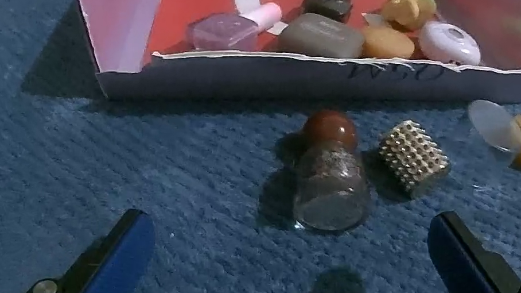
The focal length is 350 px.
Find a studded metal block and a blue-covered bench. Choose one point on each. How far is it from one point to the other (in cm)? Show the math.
Studded metal block: at (414, 161), depth ≈ 15.2 cm
Blue-covered bench: at (6, 123), depth ≈ 14.5 cm
Offset across the image ≈ 20.9 cm
Depth offset = 15.2 - 14.5 = 0.7 cm
Total distance = sqrt(offset across the image^2 + depth offset^2) = sqrt(20.9^2 + 0.7^2) = 20.9 cm
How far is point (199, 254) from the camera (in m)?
0.123
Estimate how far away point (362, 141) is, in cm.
18.3
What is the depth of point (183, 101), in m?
0.181
